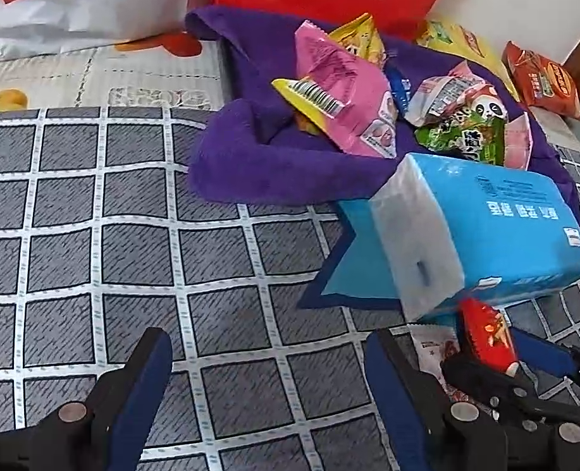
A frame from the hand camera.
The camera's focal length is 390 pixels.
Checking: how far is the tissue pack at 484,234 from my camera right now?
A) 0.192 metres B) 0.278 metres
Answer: A)
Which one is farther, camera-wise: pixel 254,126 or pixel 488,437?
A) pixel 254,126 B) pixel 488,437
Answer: A)
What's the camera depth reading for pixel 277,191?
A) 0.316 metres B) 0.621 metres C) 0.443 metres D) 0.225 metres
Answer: D)
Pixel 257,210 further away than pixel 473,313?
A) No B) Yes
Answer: B)
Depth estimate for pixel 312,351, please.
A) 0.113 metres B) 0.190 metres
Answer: B)
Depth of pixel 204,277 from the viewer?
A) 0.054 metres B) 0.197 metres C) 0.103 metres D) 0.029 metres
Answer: B)
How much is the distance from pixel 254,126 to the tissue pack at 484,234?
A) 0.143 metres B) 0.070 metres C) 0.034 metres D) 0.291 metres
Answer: A)
